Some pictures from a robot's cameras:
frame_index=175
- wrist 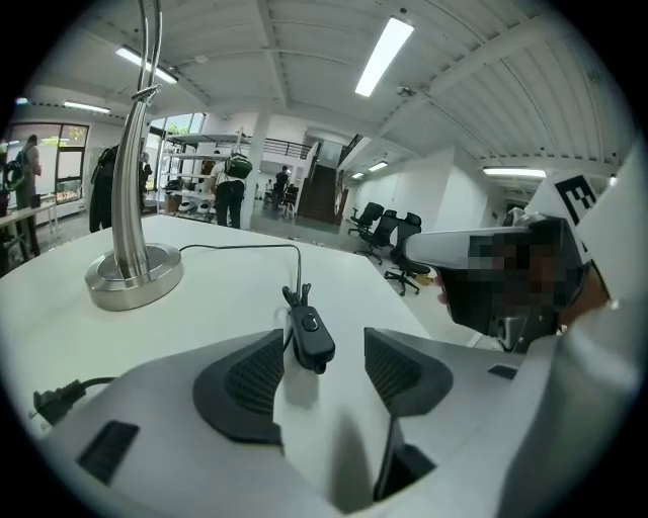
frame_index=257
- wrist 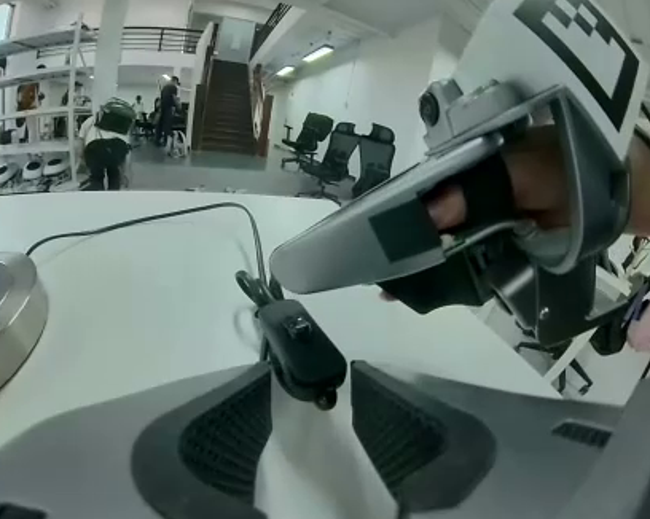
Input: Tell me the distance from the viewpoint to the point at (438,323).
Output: About 22 centimetres
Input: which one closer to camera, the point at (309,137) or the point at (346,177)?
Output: The point at (346,177)
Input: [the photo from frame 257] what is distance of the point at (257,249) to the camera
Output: About 27 centimetres
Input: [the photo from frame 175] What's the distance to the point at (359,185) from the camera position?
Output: About 602 centimetres
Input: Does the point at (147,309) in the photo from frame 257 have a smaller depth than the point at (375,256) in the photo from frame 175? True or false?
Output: True
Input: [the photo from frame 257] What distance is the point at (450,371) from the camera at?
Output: About 17 centimetres
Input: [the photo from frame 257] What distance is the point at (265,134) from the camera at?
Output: About 414 centimetres
